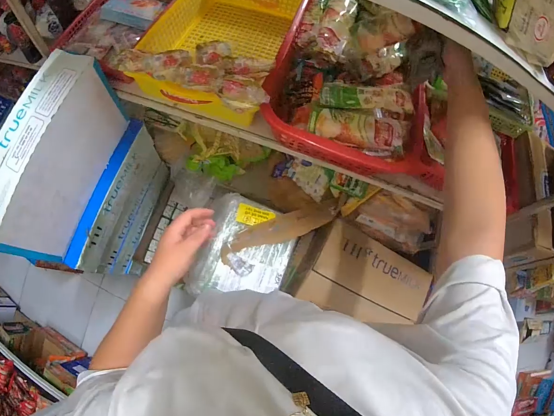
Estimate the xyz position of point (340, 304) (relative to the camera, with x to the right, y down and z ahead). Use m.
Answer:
(0.172, 0.262, 0.738)

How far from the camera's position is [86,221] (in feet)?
1.87

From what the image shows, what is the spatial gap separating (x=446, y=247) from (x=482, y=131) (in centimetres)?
14.9

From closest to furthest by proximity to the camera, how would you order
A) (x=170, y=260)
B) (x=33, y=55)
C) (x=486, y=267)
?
1. (x=486, y=267)
2. (x=170, y=260)
3. (x=33, y=55)

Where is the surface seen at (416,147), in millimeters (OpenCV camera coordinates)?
(253, -100, 469)

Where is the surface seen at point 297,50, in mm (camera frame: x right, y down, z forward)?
(44, -308, 513)

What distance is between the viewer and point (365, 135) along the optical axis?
0.45 metres

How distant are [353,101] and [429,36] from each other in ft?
0.58

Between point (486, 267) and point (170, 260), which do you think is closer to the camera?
point (486, 267)

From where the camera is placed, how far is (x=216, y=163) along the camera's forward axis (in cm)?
78.6

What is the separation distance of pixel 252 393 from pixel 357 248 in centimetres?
67.0

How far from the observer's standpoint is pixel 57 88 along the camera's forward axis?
378mm

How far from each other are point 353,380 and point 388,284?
2.163 feet

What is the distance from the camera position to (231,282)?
0.70 meters

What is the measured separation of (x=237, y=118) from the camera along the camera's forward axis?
53.0 cm

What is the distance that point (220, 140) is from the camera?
2.573 feet

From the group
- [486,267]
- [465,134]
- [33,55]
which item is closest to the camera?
[486,267]

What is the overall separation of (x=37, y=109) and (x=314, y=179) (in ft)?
2.44

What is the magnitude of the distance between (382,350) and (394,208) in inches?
27.96

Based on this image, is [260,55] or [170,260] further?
[260,55]

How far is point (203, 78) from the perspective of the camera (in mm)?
374

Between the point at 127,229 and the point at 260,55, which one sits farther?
the point at 127,229

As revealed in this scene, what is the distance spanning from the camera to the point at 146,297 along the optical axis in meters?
0.36
